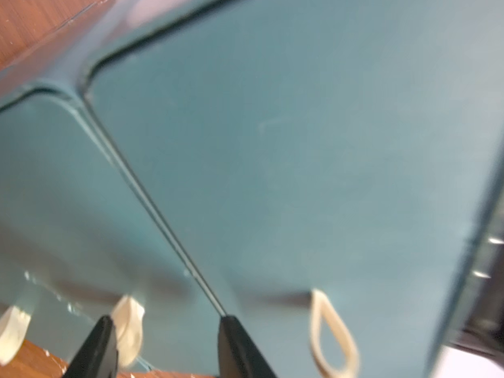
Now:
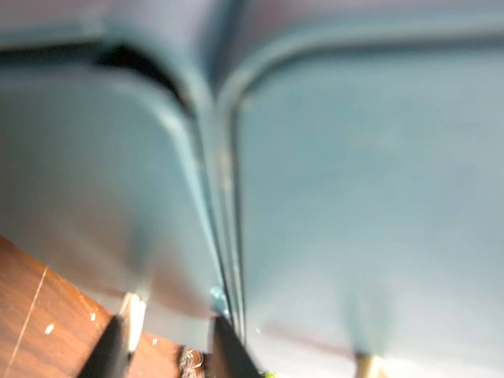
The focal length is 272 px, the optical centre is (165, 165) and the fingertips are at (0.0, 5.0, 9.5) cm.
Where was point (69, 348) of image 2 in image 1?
[26, 377]
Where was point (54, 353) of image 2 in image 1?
out of view
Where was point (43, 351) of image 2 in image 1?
[1, 377]
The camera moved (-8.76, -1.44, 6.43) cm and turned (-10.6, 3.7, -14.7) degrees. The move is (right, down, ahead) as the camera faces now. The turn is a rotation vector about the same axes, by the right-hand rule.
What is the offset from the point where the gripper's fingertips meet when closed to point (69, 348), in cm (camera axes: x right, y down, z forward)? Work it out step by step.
Same point in image 1: (26, 377)
Lens distortion: small
With the camera's turn undone = (26, 377) rotated by (10.6, -3.7, 14.7) degrees = (-21, 273)
Shift in x = -21 − 69 = -90 px
Pixels from centre = -21 − 165 = -186 px
Depth = (focal length × move right − pixels from centre × move ahead) / shift = (272 × (-8.76) − (-186) × 6.43) / (-90) = (-2382.72 − (-1195.98)) / (-90) = -1186.74 / (-90) = 13.2 cm
Right of the camera ≈ -4.7 cm
Down from the camera ≈ 8.3 cm
Offset = (right, down, depth) − fingertips = (-4.7, 8.3, 13.2) − (0.0, 5.0, 9.5) = (-4.7, 3.3, 3.7) cm
If I closed now, would that point be between the fingertips? no
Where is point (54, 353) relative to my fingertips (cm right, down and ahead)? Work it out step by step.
Same point in image 1: out of view, so can't triangulate
Depth by eye ≈ 12.5 cm
Right of the camera ≈ -5.1 cm
Down from the camera ≈ 8.1 cm
Offset = (right, down, depth) − fingertips = (-5.1, 8.1, 12.5) − (0.0, 5.0, 9.5) = (-5.1, 3.1, 3.0) cm
If I closed now, would that point be between the fingertips? no
